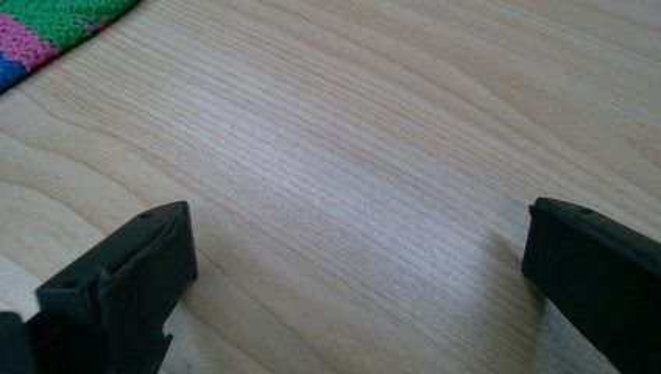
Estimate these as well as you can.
[request] Not the pixel distance, the real one: how far is the spot at (382, 142) from the sweater at (47, 27)? In centimeters, please. Roughly is fine.
[reply] As the crow flies, the spot at (382, 142) to the sweater at (47, 27) is 14 centimeters.
[request] Can you tell how far the spot at (382, 142) is from the camera? In centimeters, please. Roughly is fine.
[reply] The picture puts the spot at (382, 142) at a depth of 12 centimeters.
[request] Does the gap between the lens and the sweater at (47, 27) exceed 5 centimeters?
[reply] Yes.
[request] Can you tell how far the spot at (28, 119) is from the camera? In centimeters, please. Roughly is fine.
[reply] Looking through the camera, the spot at (28, 119) is about 12 centimeters away.
[request] Who's farther from the camera here, the spot at (593, 16) or the spot at (28, 251)?
[reply] Of the spot at (593, 16) and the spot at (28, 251), the one with the larger depth is the spot at (593, 16).
[request] Length of the straight line joining the spot at (28, 119) and the spot at (426, 98)? In centimeters, please. Roughly is fine.
[reply] The distance of the spot at (28, 119) from the spot at (426, 98) is about 14 centimeters.
